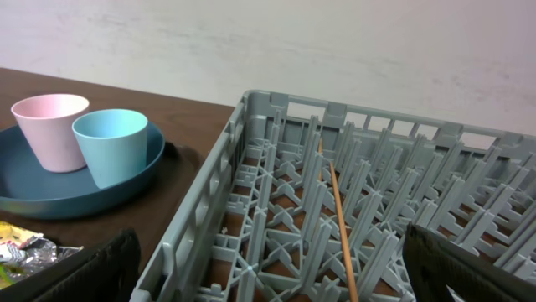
If the grey rack at 434,183 were nudged away from the picture's centre line, which way would it travel, right or left? right
After the wrist spins the camera 360 degrees about its viewing axis, where does the grey rack at 434,183 appear, right or left? right
Of the gripper's right or left sides in the wrist camera view, which one has the light blue cup? left
